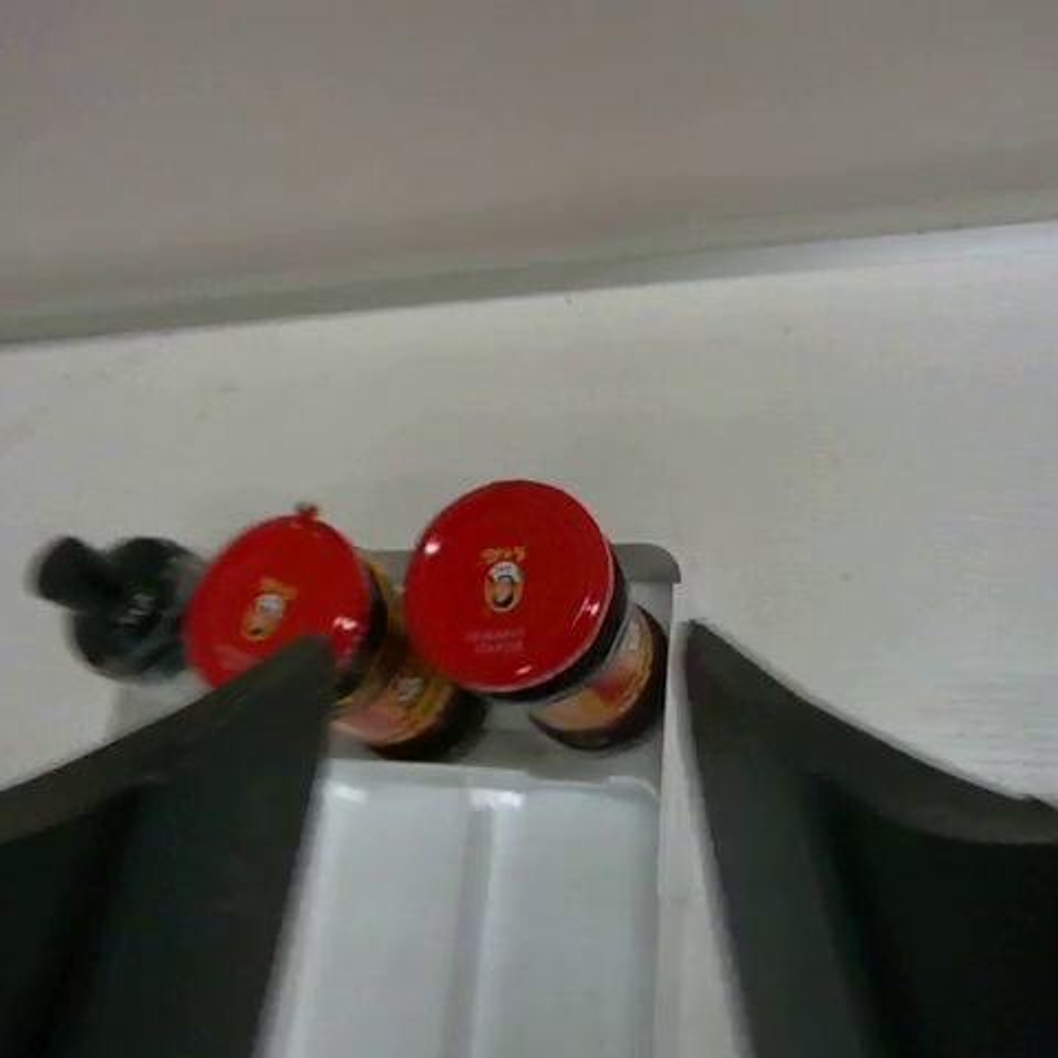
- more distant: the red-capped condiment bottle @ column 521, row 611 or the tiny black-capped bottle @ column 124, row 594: The tiny black-capped bottle.
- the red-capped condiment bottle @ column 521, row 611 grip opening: 6 cm.
